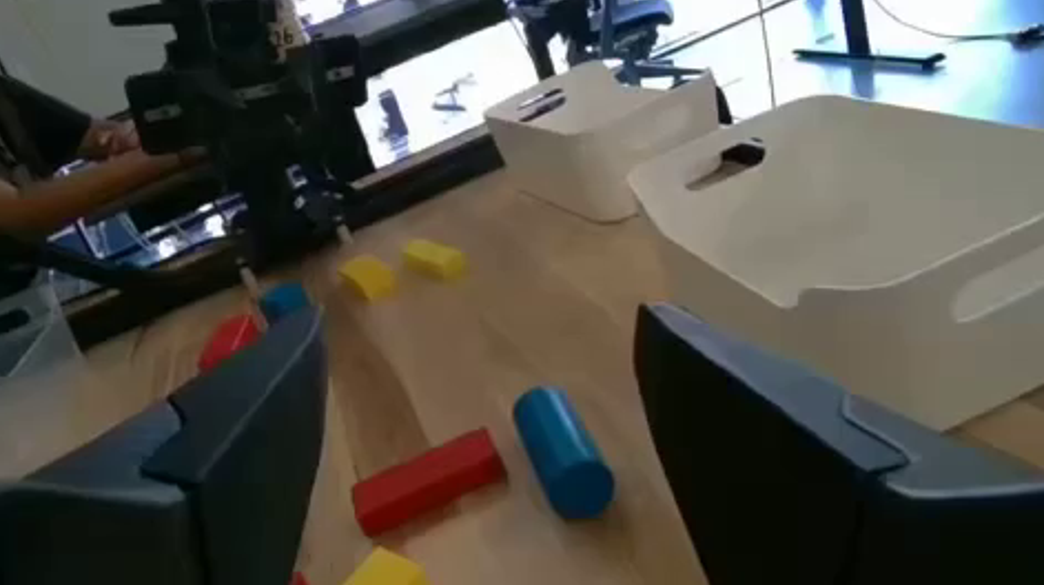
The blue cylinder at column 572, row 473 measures 2.9 cm across.
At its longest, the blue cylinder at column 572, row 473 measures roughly 6.5 cm.
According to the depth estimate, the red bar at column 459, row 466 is 35.4 cm from the camera.
